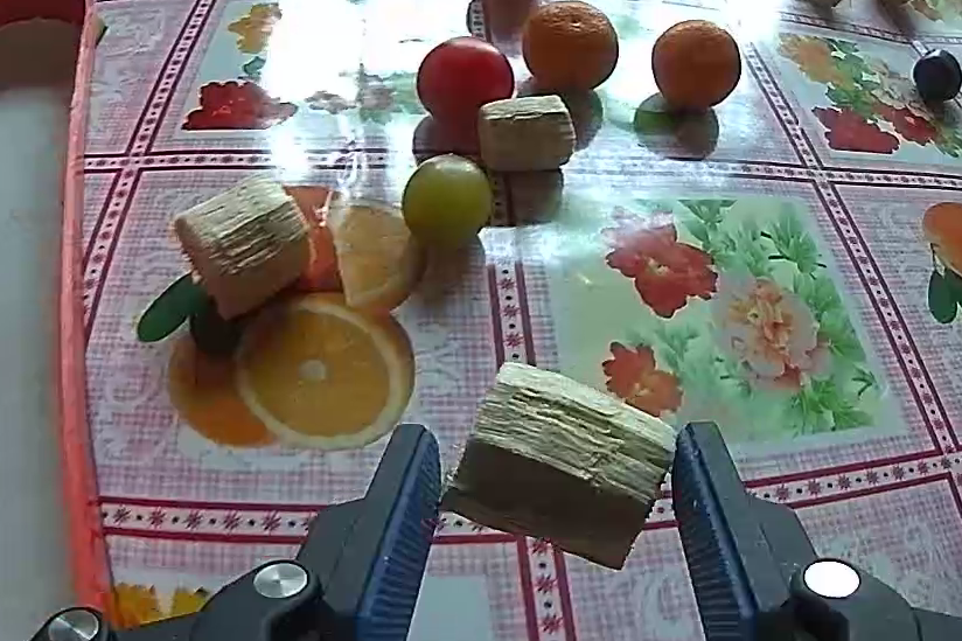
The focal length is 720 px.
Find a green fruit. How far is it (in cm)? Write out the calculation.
Pixel: (448, 200)
Endpoints: (416, 239), (478, 166)
Apparent size = sqrt((478 - 416)^2 + (239 - 166)^2) = 96 px
Real size ≈ 2.7 cm
Distance = focal length * real size / apparent size = 720 * 2.7 / 96 = 20.3 cm
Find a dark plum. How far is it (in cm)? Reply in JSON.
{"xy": [936, 74], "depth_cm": 31.4}
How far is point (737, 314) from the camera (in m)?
0.209
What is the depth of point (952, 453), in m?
0.186
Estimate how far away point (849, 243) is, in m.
0.240
